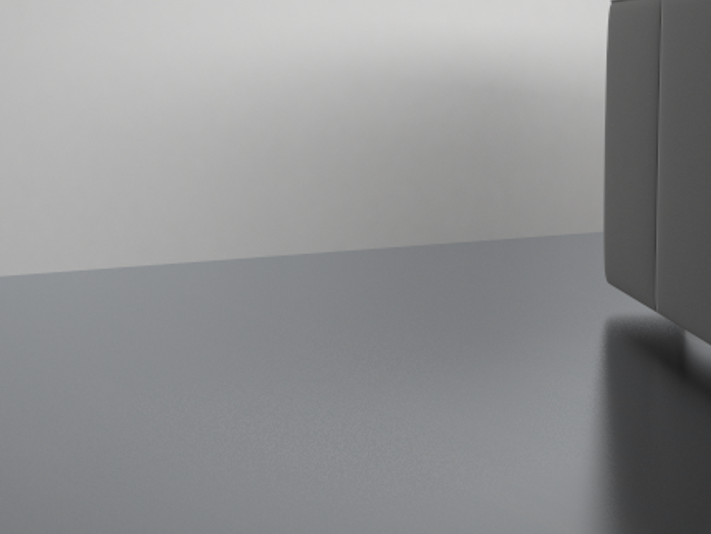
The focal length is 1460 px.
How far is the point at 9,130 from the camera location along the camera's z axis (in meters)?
3.59

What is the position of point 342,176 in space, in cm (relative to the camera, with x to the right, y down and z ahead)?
(-3, -25, 404)

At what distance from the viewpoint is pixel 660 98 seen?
8.80ft

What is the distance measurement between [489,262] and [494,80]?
0.68 meters

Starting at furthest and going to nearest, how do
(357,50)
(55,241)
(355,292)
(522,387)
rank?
(357,50) > (55,241) > (355,292) > (522,387)

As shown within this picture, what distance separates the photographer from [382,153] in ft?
13.4

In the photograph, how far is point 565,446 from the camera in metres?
2.00

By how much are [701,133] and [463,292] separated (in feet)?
3.31

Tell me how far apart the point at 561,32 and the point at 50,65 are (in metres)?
1.54

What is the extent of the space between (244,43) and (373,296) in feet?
3.00

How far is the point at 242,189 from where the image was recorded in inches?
154

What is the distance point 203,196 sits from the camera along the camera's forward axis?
3851mm

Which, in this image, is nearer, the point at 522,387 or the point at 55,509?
the point at 55,509

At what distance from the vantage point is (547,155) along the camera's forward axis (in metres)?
4.37

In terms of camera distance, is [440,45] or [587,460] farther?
[440,45]

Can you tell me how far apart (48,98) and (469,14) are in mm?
1232

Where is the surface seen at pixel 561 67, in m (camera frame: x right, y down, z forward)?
(0.62, -0.60, 4.35)

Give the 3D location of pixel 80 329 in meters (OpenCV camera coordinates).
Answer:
(-0.52, 0.12, 2.92)

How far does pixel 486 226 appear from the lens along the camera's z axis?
429cm

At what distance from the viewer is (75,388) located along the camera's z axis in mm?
2404

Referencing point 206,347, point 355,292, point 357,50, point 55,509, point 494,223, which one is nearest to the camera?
point 55,509

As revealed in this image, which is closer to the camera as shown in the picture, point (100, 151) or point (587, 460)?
point (587, 460)

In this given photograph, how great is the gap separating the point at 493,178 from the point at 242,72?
33.4 inches
